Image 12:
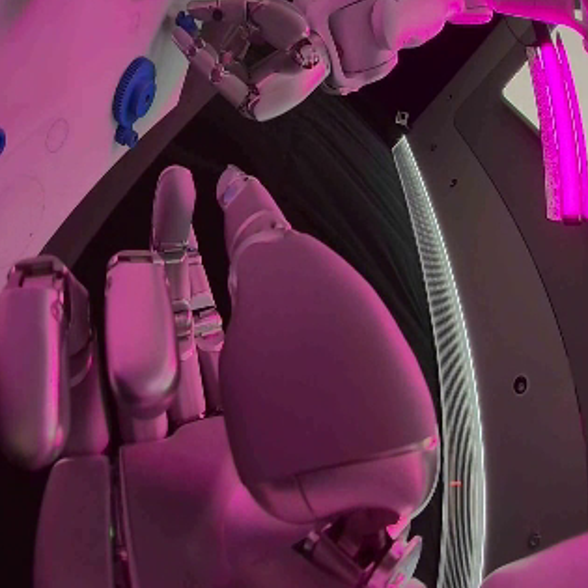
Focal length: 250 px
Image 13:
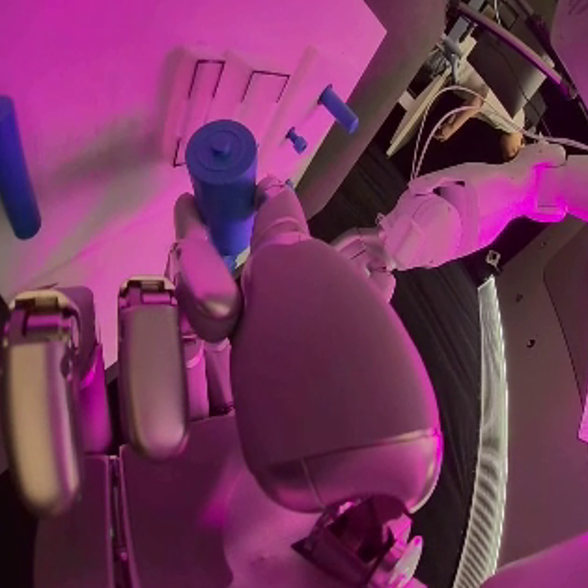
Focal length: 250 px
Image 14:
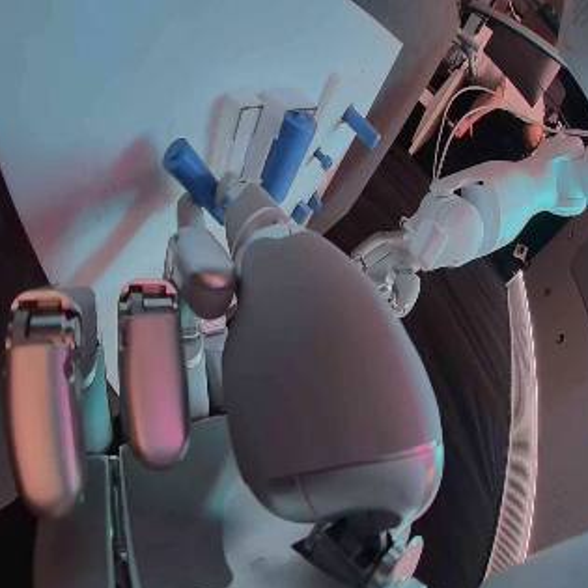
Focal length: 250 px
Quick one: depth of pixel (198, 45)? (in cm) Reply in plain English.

It's roughly 8 centimeters from the lens.

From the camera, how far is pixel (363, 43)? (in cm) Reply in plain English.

18 centimeters from the camera.

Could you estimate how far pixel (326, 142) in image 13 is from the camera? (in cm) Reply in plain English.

I'd say 37 centimeters.

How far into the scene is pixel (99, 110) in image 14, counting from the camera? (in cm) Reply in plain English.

Somewhere near 7 centimeters.

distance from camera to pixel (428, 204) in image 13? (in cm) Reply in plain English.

Approximately 33 centimeters.

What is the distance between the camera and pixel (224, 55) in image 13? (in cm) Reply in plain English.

Its depth is about 10 centimeters.

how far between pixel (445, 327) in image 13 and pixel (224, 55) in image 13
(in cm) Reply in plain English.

Around 197 centimeters.

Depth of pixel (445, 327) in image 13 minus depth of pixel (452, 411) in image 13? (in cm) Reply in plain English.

Just about 28 centimeters.

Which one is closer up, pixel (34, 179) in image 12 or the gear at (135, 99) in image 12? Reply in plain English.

Pixel (34, 179) in image 12, I think.

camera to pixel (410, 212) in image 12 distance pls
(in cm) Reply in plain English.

It's about 222 centimeters away.

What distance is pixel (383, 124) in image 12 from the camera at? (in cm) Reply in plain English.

About 247 centimeters from the camera.

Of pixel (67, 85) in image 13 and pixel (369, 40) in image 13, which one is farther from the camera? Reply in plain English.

That's pixel (369, 40) in image 13.

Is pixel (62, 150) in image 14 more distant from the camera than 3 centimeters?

Yes.

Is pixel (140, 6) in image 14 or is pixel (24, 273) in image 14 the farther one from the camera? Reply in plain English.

The more distant is pixel (24, 273) in image 14.

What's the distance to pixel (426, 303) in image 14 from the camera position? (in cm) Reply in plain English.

Somewhere near 136 centimeters.

